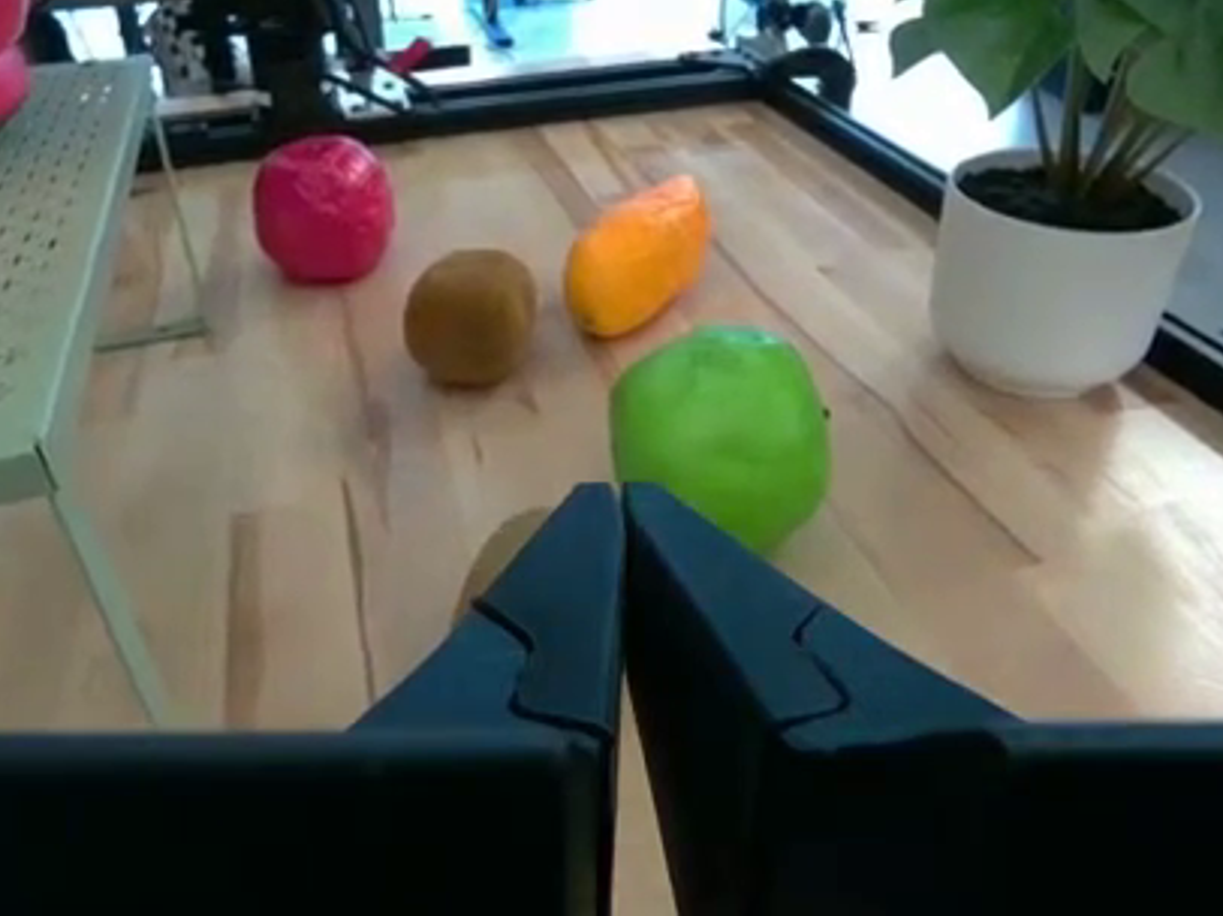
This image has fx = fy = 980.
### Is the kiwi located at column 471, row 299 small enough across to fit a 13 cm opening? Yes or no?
Yes

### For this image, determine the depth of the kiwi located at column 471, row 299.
42 cm

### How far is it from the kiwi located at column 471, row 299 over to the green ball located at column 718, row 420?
15 cm

